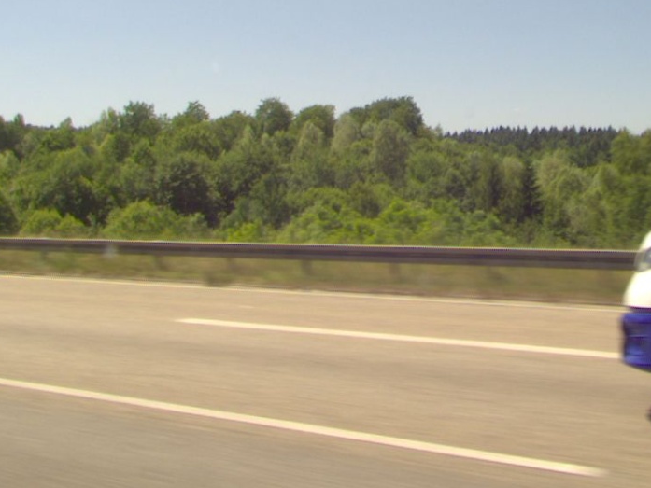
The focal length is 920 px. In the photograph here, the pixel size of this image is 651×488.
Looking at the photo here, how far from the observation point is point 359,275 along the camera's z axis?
16.9 meters

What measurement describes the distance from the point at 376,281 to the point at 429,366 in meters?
7.92

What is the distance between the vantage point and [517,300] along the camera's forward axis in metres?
14.5

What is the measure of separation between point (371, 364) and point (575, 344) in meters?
2.50

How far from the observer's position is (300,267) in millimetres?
18096

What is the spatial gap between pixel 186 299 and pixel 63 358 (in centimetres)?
590

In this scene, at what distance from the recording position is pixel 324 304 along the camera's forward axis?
14274 millimetres

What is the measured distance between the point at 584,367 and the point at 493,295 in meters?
6.41

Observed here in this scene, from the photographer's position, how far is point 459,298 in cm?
1513

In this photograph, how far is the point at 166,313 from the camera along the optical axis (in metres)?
13.1

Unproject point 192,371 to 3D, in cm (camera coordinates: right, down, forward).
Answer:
(-119, 110, 848)

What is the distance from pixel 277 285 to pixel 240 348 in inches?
305

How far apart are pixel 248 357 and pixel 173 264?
1107 cm

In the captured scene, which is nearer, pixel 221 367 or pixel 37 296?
pixel 221 367

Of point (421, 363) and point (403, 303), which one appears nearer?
point (421, 363)

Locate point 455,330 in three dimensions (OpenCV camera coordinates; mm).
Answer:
(1570, 994, 10995)

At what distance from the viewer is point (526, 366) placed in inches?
334

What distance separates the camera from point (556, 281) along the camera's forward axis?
49.5ft

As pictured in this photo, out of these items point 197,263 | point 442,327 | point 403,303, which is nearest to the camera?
point 442,327

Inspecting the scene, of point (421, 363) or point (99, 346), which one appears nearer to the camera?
point (421, 363)

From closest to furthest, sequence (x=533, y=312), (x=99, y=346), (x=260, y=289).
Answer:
(x=99, y=346), (x=533, y=312), (x=260, y=289)

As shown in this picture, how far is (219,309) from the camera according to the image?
44.8 ft

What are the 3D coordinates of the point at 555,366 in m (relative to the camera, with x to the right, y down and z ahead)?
(2.14, 1.09, 8.42)
